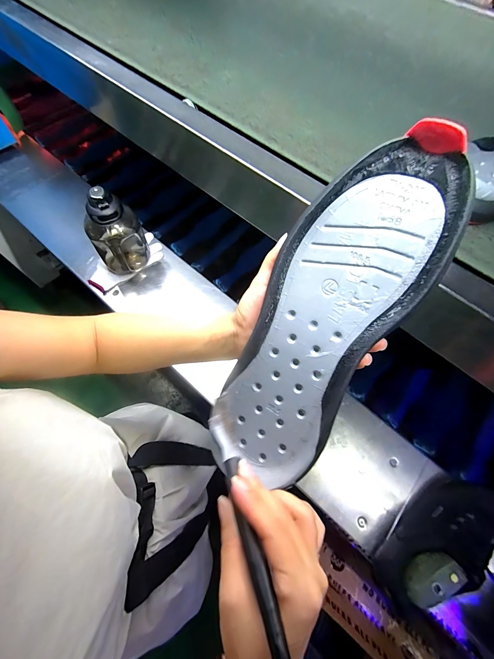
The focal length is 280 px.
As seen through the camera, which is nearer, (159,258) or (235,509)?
(235,509)

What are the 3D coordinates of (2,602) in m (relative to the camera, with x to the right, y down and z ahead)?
(-0.116, 0.128, 0.131)

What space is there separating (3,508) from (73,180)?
0.87 metres

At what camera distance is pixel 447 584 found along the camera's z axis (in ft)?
1.47

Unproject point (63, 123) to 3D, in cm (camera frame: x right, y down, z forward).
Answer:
(-53.5, -59.9, 75.4)

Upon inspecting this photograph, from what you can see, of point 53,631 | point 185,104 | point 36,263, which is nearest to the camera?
point 53,631

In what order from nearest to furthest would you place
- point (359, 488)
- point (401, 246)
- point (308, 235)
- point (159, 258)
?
point (401, 246) → point (308, 235) → point (359, 488) → point (159, 258)

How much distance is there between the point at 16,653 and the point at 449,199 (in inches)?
13.74

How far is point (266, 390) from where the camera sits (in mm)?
256

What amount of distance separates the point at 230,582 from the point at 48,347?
8.88 inches

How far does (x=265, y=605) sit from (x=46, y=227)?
0.88 meters

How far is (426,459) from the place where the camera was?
2.022 ft

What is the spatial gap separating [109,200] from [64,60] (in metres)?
0.20

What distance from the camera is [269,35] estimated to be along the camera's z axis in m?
0.42

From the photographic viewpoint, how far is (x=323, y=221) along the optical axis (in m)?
0.23

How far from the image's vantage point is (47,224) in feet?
2.31

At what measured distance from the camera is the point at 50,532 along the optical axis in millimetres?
162

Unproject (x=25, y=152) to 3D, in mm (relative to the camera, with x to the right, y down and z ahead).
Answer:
(-607, -486, 710)

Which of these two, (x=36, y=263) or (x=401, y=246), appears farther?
(x=36, y=263)

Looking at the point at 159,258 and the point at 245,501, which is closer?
the point at 245,501

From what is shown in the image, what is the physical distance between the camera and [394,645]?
58.9 cm

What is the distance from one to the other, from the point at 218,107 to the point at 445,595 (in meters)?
0.78

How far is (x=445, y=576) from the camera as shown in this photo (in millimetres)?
453
